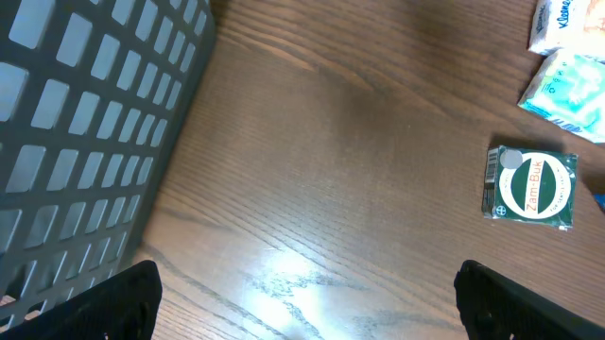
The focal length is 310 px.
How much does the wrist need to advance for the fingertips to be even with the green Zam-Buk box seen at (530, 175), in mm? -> 158
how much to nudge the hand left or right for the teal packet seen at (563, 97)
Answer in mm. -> 216 to the right
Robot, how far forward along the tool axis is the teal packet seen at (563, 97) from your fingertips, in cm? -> 18.4
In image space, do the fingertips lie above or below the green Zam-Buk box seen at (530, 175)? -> below
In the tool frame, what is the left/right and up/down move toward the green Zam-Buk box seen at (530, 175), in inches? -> 7.5 to the right, 1.7 down
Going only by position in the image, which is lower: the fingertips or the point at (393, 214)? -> the fingertips
